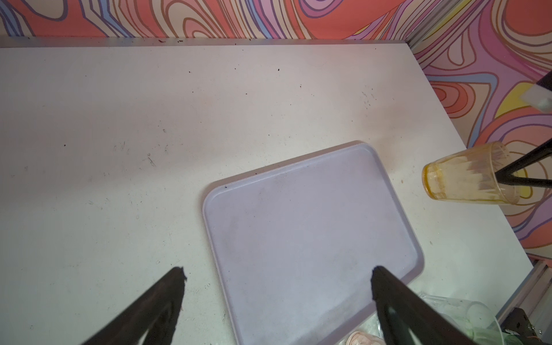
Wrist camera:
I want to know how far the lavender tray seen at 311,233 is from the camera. It's about 34.0cm away.
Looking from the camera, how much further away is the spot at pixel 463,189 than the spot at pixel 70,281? That's about 5.9cm.
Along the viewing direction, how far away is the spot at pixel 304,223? The camera is 34.2cm from the spot at pixel 304,223.
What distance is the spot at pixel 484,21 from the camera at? Around 53.0cm.
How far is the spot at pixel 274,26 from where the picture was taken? Depth: 45.6cm.
